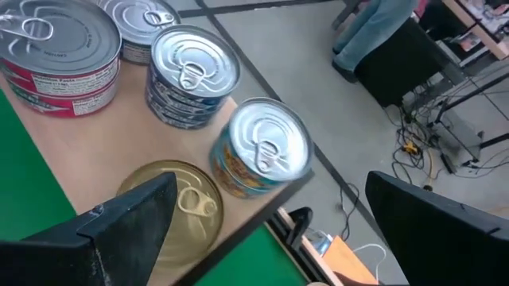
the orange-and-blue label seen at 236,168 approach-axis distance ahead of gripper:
10.9 centimetres
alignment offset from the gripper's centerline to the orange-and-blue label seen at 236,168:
2.6 centimetres left; 4.5 centimetres down
